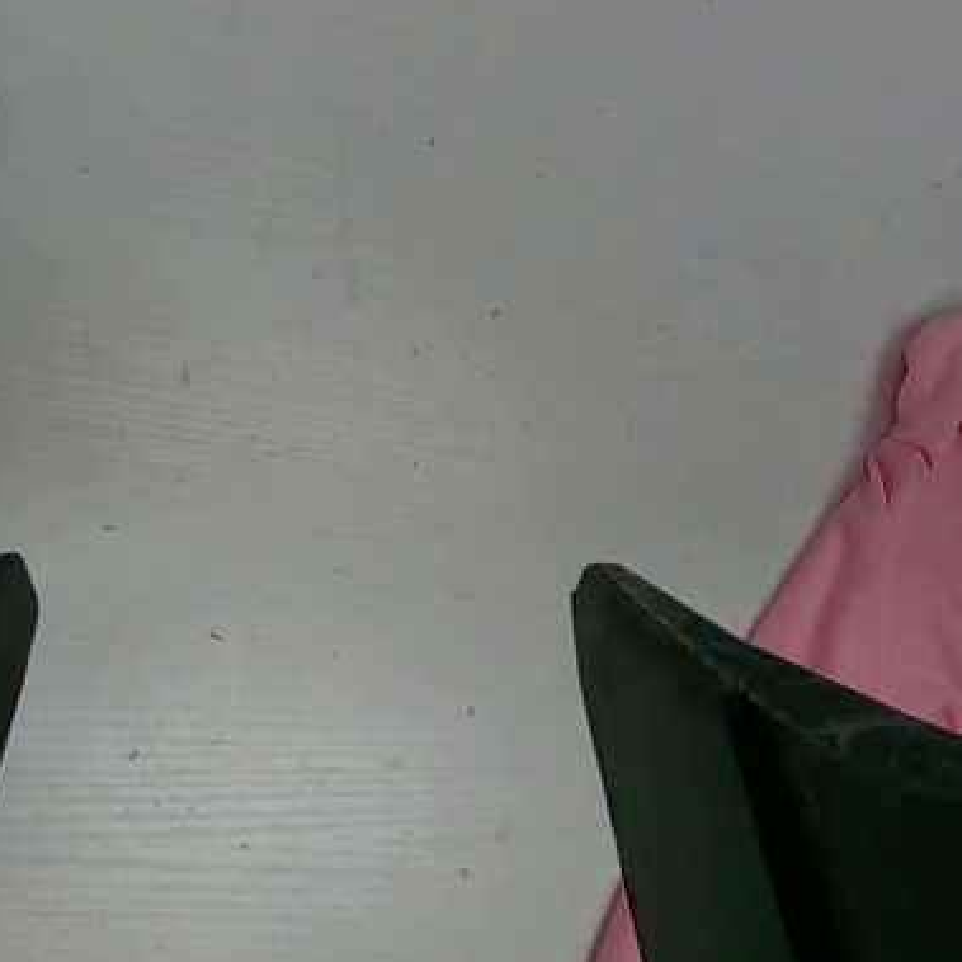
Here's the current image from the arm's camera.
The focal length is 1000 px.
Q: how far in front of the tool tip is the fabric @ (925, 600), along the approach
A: 14.2 centimetres along the approach axis.
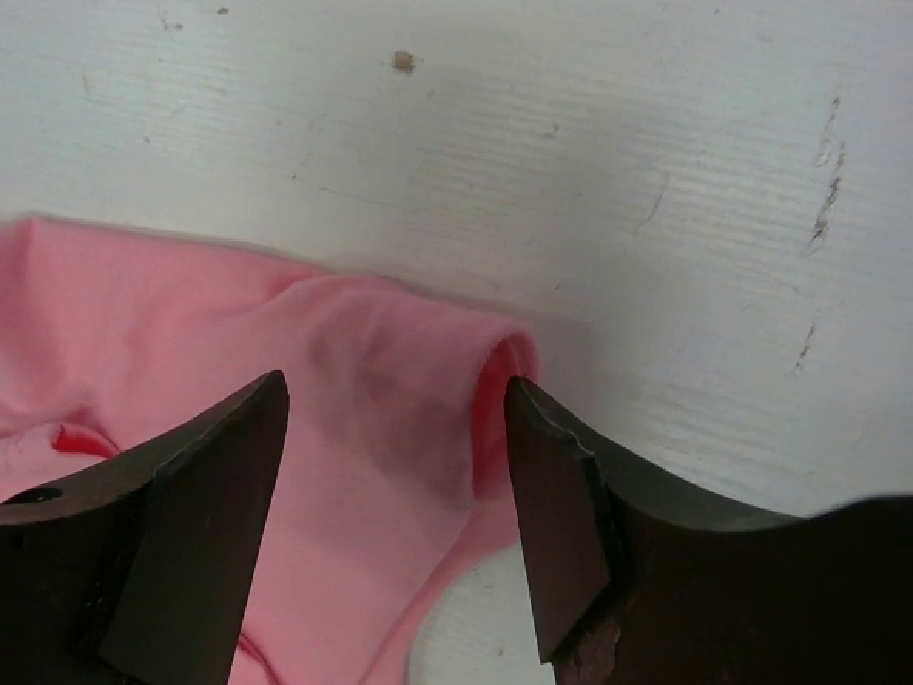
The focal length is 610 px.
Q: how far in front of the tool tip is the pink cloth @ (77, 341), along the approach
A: 4.4 centimetres along the approach axis.
